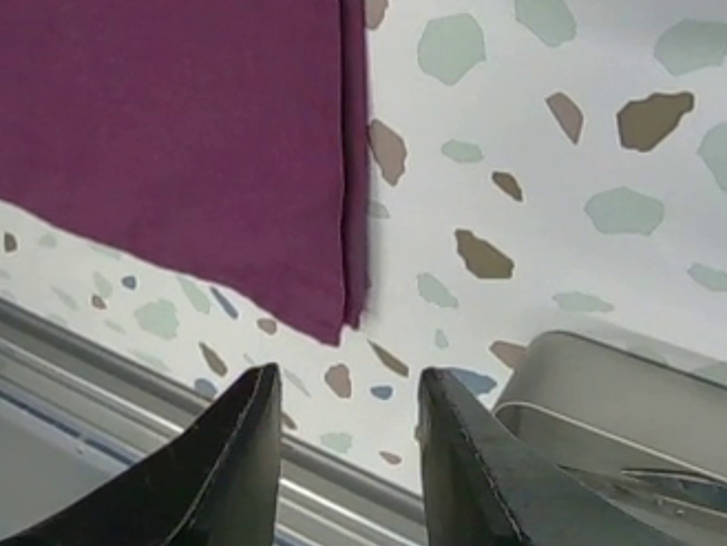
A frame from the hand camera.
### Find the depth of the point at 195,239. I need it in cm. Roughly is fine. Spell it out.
Thirty-one centimetres

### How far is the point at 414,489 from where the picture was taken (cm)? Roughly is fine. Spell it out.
Thirty-five centimetres

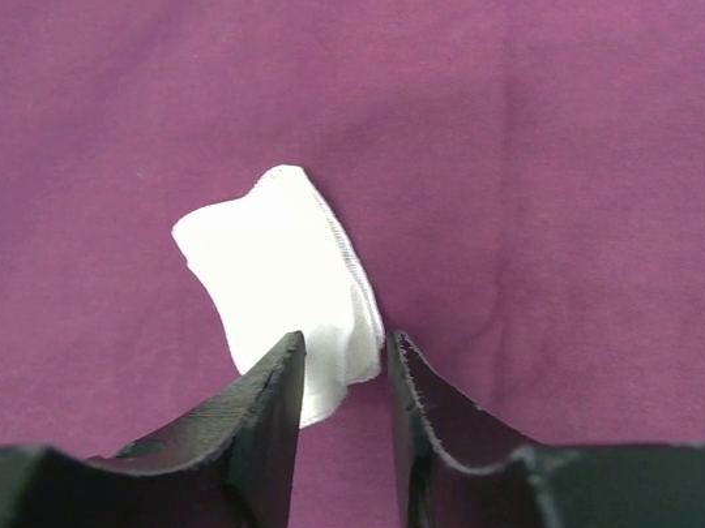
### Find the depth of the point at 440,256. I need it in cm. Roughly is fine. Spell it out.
Fifteen centimetres

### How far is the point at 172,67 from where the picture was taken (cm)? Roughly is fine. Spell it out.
Seventeen centimetres

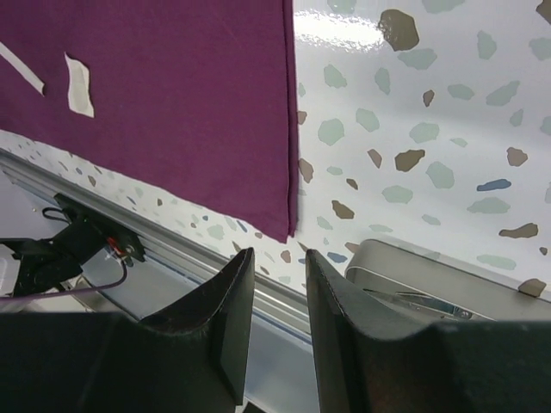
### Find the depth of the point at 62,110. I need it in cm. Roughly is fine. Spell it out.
Thirty-seven centimetres

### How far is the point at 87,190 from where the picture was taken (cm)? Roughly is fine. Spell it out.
Fifty-two centimetres

